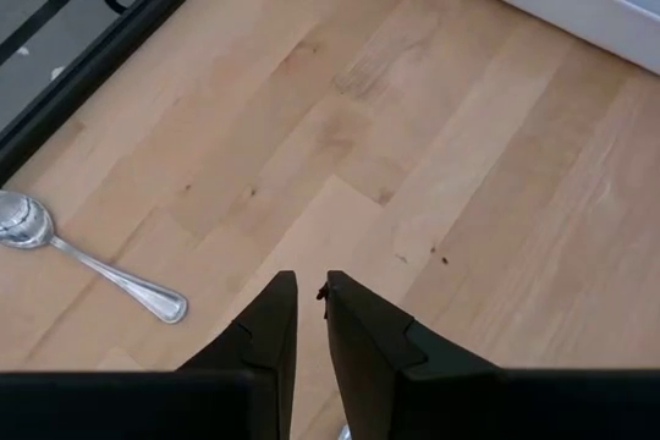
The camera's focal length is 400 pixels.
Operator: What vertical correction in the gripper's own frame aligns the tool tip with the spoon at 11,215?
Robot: 1.4 inches down
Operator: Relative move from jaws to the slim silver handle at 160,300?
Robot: 3.7 inches left / 3.7 inches down / 6.0 inches forward
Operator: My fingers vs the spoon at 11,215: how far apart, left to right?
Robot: 8.0 inches left
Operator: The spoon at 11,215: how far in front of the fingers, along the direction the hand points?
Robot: 6.8 inches
